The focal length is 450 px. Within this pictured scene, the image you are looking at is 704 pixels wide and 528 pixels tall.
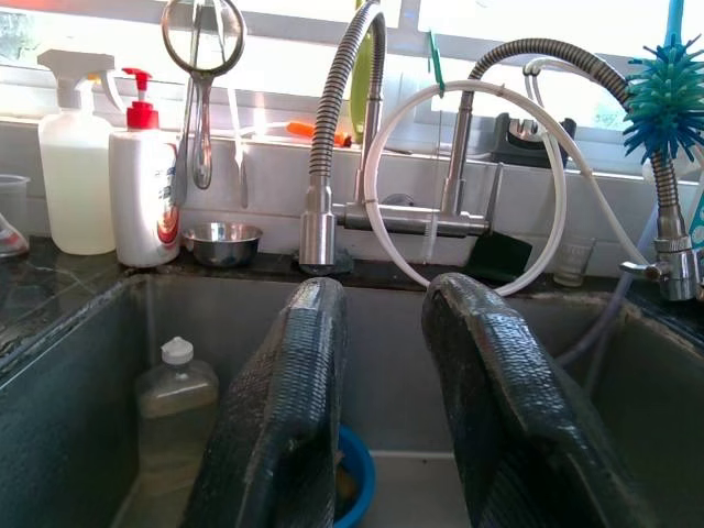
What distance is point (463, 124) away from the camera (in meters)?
0.448

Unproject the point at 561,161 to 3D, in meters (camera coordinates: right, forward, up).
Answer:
(0.241, 0.505, 0.121)

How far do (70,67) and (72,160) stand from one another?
0.091m

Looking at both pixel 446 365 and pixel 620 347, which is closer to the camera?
pixel 446 365

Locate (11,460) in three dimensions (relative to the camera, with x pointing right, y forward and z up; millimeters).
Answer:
(-208, 265, -119)

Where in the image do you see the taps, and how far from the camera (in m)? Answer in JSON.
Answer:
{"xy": [331, 210], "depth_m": 0.281}

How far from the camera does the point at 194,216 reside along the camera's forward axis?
0.483 metres

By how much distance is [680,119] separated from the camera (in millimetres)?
310

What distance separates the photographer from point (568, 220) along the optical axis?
0.527 meters

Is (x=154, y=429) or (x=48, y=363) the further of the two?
(x=154, y=429)

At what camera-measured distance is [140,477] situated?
0.442 m

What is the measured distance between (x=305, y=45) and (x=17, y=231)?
36.5 centimetres

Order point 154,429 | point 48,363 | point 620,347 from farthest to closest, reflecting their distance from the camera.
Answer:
point 620,347
point 154,429
point 48,363

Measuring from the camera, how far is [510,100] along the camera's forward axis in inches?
17.04

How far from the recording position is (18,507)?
27.4cm

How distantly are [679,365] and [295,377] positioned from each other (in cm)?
46.9

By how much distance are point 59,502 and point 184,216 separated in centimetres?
28.0

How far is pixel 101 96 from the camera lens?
42.9 centimetres
